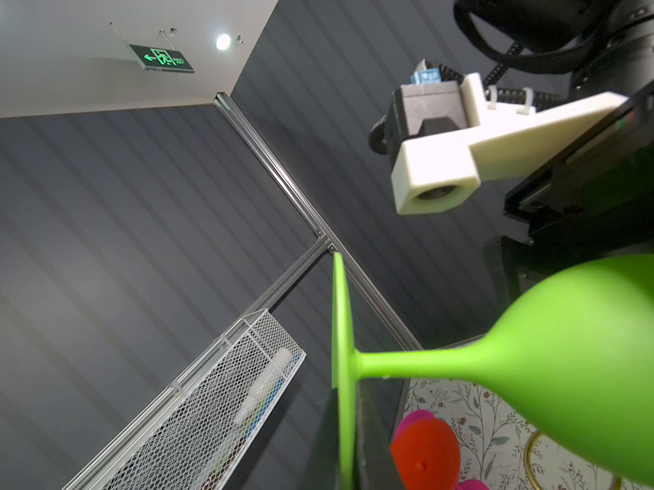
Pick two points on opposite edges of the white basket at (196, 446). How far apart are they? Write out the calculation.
True size ≈ 10.6 cm
Edge pixels: (183, 398), (247, 449)
Size in pixels = √((247 - 183)² + (449 - 398)²) = 82 px
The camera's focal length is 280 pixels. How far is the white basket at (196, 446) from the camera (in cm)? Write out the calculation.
Depth = focal length × true size / size in pixels = 280 × 10.6 / 82 = 36.2 cm
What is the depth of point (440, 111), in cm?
11.2
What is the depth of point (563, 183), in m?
0.12
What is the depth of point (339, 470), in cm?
6.3
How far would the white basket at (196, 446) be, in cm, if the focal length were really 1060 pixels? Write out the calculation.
Depth = focal length × true size / size in pixels = 1060 × 10.6 / 82 = 137.0 cm
